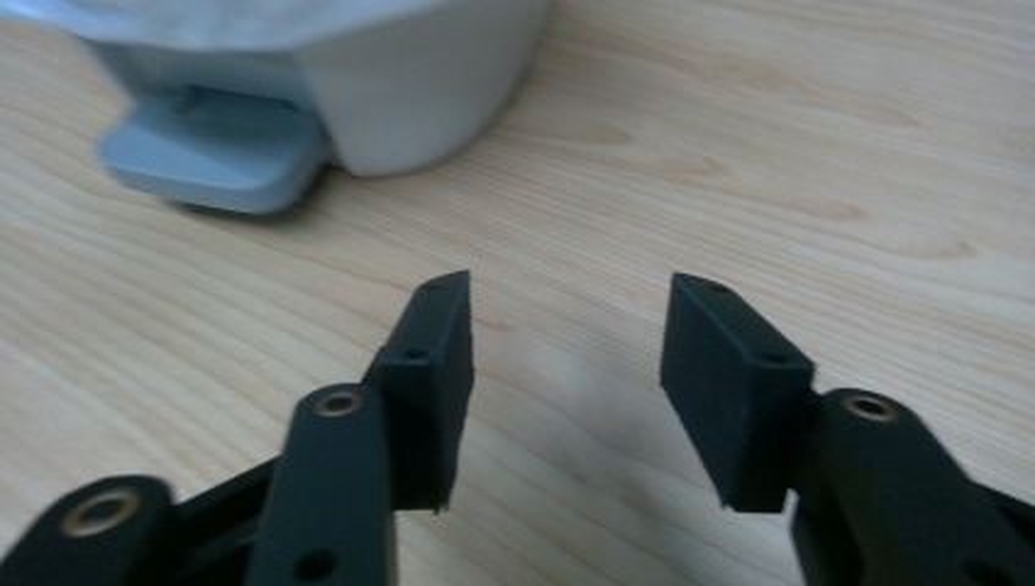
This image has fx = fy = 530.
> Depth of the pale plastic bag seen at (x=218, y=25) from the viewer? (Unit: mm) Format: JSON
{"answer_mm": 138}
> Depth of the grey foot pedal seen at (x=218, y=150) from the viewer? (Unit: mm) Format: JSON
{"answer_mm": 167}
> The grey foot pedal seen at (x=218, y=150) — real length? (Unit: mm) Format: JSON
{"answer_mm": 68}
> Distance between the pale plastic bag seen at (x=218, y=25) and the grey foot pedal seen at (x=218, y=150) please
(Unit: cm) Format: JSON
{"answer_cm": 4.1}
